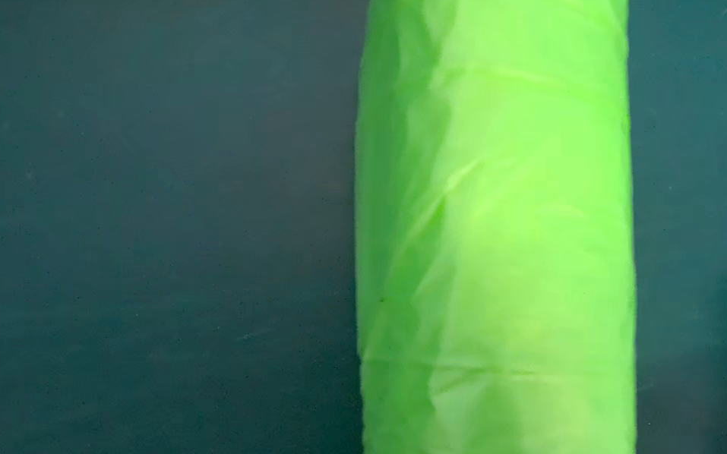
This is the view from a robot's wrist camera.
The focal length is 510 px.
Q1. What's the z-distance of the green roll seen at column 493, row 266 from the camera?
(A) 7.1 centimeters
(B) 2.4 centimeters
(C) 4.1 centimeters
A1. A

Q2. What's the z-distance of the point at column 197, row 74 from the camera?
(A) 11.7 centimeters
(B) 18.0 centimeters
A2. A

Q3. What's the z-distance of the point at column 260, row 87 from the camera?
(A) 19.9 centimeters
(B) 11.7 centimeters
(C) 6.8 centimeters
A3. B

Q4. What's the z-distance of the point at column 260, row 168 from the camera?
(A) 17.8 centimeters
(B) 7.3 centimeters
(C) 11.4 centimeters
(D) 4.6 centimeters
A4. C

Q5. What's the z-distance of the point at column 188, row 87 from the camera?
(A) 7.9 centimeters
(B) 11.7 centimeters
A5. B

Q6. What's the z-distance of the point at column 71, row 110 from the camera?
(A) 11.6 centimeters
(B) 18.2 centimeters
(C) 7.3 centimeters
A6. A

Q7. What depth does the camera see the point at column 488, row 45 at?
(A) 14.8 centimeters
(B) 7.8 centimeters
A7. B

